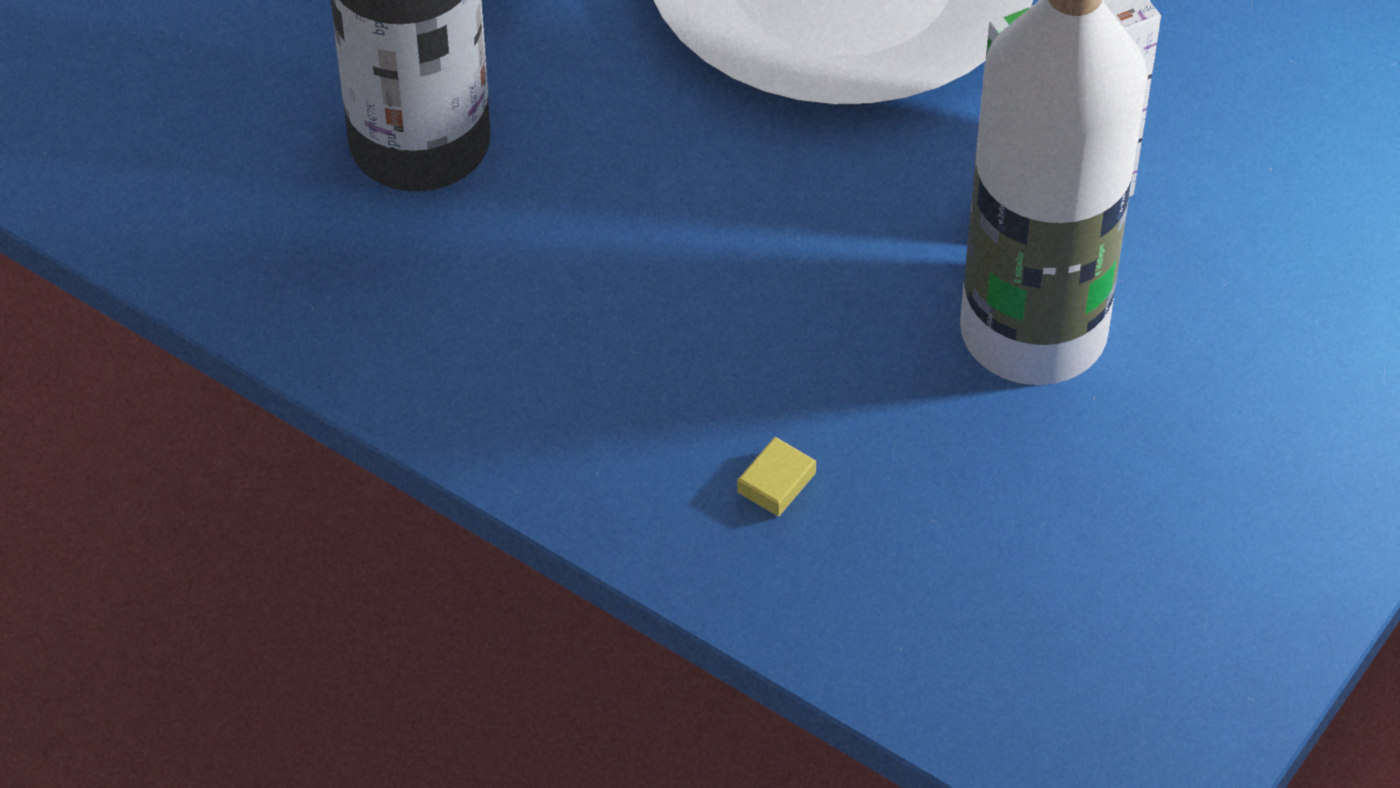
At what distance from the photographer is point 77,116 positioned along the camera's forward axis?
230.0 centimetres

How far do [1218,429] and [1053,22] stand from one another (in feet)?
1.032

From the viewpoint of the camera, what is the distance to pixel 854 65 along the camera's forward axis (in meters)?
2.314

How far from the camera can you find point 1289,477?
214.5cm

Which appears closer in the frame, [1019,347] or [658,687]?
[1019,347]

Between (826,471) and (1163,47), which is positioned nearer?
(826,471)

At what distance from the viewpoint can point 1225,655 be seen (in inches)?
81.72

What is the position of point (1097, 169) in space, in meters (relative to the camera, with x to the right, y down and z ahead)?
(0.217, -0.122, 2.024)

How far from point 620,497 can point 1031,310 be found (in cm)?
25.9

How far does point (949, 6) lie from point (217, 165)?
47.0 centimetres

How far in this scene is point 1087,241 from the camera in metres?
2.076

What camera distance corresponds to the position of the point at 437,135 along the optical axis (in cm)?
222.6

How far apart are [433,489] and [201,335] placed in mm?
177

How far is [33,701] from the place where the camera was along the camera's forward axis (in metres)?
3.088

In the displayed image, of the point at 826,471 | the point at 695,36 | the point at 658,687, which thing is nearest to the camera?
the point at 826,471

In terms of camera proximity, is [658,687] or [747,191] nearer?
[747,191]

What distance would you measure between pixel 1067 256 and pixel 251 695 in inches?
47.60

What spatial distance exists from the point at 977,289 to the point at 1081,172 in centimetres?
14.5

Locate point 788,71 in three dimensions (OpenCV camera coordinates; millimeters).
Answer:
(55, -200, 2304)

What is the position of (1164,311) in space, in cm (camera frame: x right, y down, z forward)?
(27.7, -4.9, 221.4)

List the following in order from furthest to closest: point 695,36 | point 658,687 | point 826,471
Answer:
point 658,687
point 695,36
point 826,471

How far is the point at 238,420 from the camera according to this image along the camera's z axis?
3.252 metres

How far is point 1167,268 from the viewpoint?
2.232 meters
